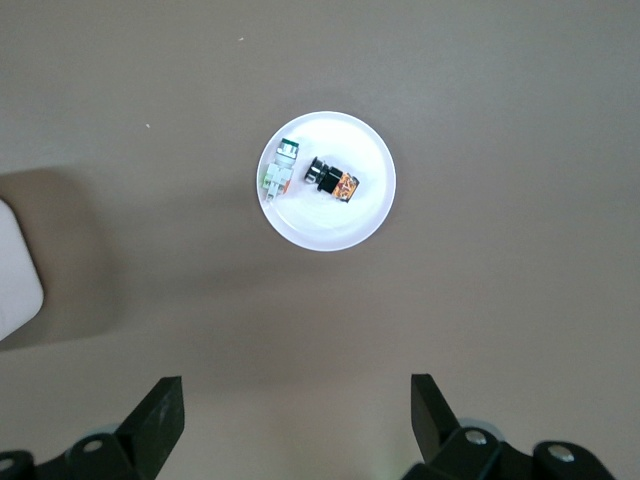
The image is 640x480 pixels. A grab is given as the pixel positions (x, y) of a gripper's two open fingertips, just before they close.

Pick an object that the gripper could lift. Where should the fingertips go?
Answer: [[321, 198], [341, 161]]

